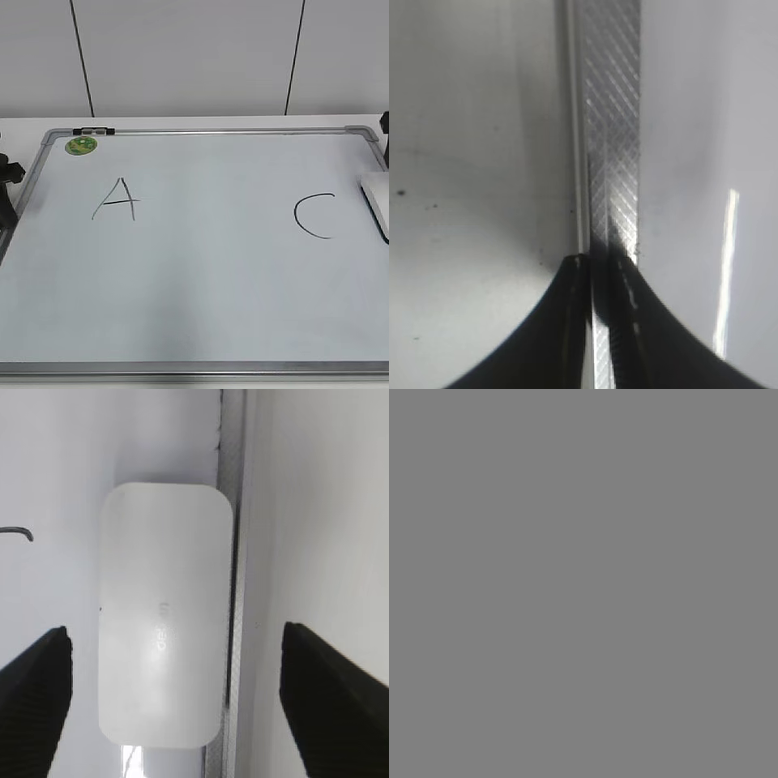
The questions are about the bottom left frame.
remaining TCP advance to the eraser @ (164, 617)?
0.078 m.
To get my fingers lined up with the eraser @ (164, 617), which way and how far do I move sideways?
0.004 m to the left.
